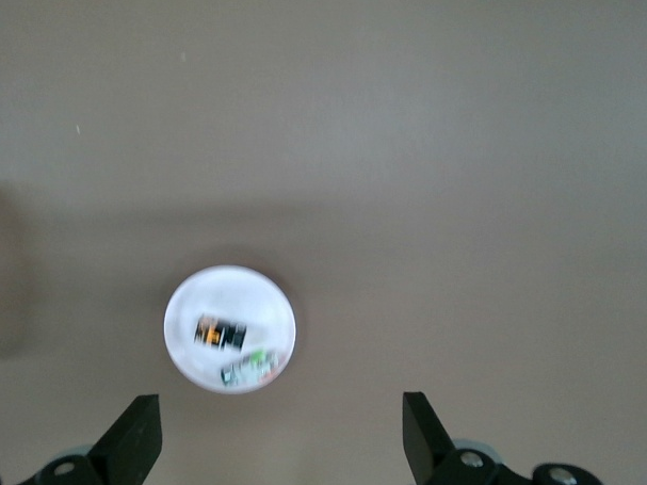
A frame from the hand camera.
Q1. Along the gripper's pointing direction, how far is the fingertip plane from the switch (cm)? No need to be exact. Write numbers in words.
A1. thirty-nine centimetres

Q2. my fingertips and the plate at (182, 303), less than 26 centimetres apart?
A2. no

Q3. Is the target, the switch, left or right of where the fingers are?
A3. left

